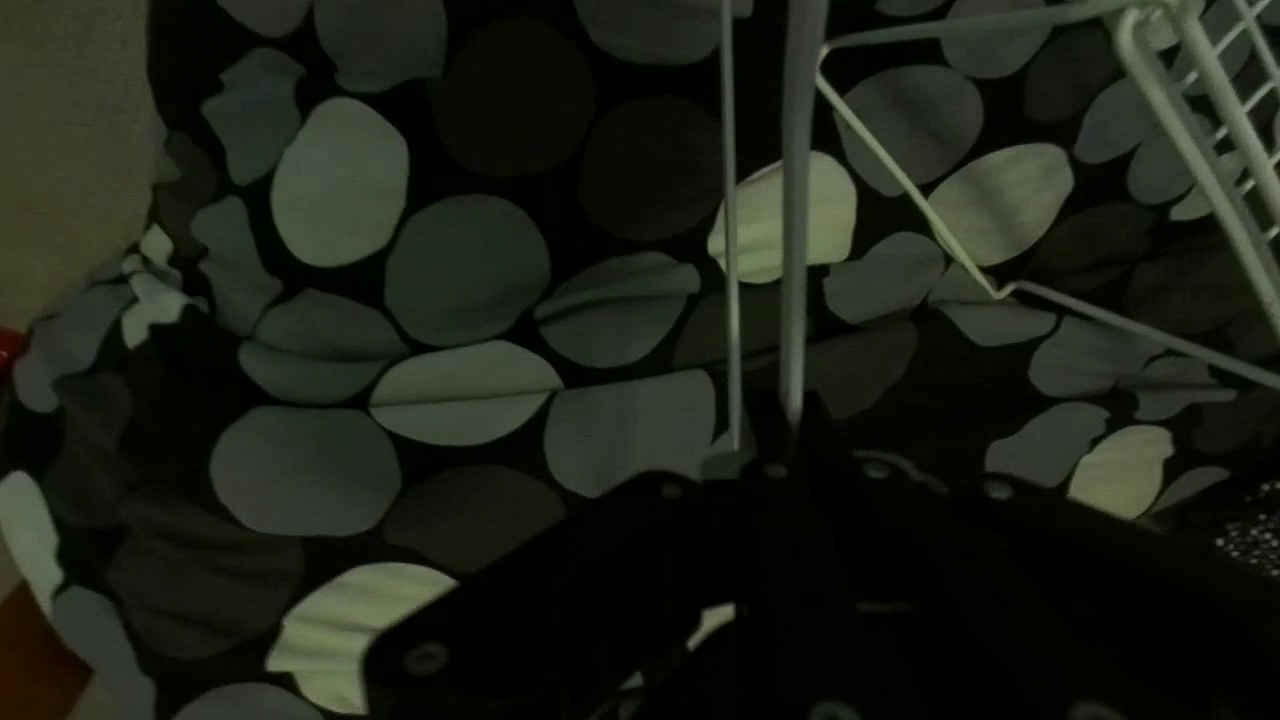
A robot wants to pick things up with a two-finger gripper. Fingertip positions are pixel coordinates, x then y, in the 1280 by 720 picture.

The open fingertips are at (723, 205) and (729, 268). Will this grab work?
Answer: No

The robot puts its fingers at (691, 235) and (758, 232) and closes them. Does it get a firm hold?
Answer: Yes

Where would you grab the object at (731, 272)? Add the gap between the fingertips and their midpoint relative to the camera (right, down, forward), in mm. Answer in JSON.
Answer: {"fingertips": [[700, 236], [749, 231]], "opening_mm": 27, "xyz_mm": [42, -68, 387]}

